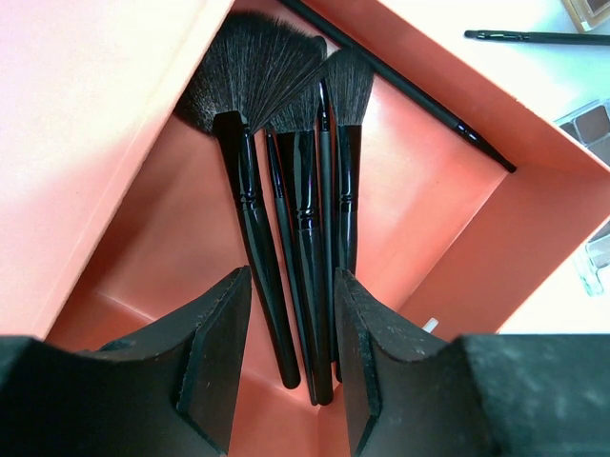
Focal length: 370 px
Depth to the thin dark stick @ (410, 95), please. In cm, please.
16.6 cm
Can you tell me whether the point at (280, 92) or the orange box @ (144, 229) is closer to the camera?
the point at (280, 92)
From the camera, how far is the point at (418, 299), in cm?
19.0 cm
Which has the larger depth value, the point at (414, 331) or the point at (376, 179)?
the point at (376, 179)
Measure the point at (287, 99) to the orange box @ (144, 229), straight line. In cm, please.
9.8 cm
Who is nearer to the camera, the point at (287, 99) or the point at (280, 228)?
the point at (287, 99)
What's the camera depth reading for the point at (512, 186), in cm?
17.2 cm
